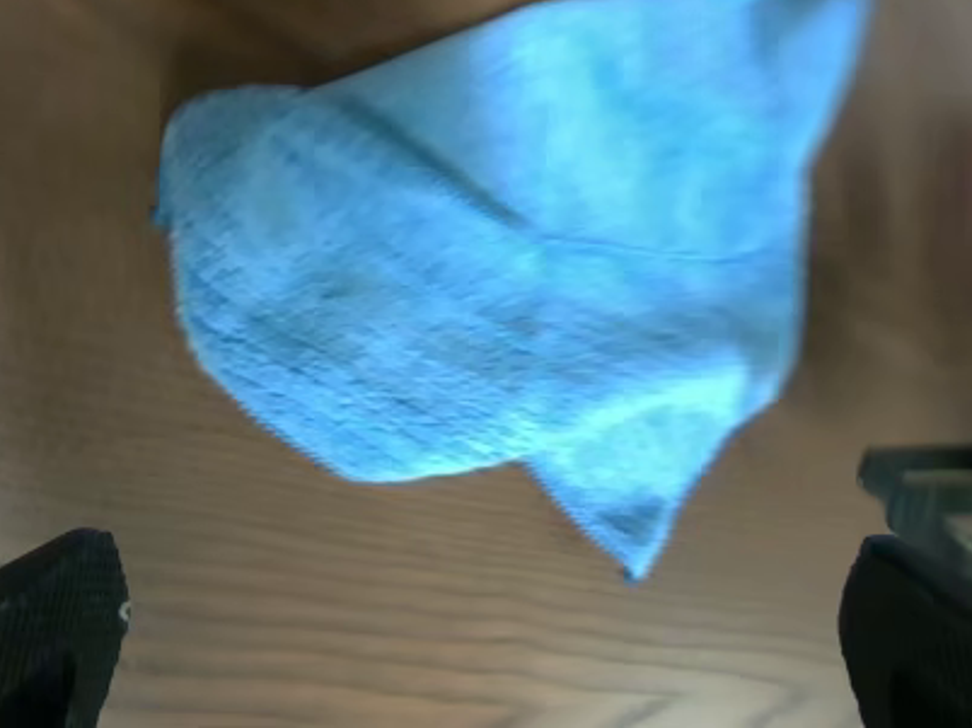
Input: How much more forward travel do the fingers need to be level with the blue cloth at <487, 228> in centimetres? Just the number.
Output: 17.6
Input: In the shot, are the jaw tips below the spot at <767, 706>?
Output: no
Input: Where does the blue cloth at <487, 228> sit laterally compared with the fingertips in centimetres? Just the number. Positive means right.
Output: 0.4
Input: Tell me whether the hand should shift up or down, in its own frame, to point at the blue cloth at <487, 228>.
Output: down
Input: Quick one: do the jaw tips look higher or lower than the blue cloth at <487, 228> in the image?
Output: lower
